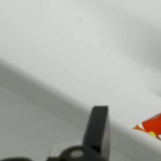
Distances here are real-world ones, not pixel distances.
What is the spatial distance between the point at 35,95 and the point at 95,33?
0.655 feet

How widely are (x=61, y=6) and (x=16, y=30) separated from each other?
84 millimetres

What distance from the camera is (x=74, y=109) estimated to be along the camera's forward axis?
39.7 cm

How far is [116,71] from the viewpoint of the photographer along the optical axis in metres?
0.275

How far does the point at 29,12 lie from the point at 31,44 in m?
0.049

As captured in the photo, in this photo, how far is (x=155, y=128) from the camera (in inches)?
7.43

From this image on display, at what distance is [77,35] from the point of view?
267mm

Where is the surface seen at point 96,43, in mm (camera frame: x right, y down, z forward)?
(13, -27, 259)

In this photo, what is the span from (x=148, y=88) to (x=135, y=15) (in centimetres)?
7.7

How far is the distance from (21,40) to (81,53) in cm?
7.4

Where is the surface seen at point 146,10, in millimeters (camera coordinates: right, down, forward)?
(38, -41, 198)

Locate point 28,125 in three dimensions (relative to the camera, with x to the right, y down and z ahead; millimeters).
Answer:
(-62, 55, 449)

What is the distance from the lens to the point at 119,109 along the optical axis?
1.079 ft

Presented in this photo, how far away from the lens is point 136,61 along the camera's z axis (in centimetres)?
24.7

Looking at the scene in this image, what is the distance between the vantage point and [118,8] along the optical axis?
212 mm

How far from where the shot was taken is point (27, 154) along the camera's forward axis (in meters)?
0.434

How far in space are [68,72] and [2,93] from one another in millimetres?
166

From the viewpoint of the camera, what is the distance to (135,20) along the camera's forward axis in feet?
0.694
